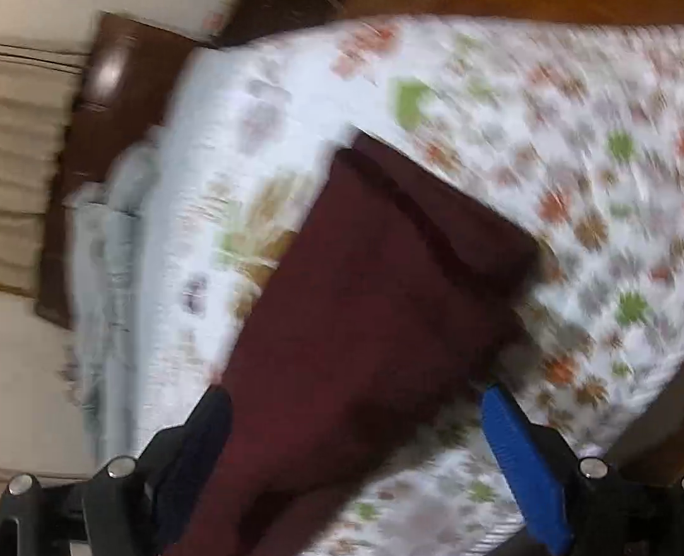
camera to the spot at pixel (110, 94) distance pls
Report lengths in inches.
57.8 in

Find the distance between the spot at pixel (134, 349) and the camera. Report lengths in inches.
43.5 in

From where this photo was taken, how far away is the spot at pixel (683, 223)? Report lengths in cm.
9.4 cm

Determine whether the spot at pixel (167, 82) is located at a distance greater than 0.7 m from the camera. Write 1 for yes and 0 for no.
1

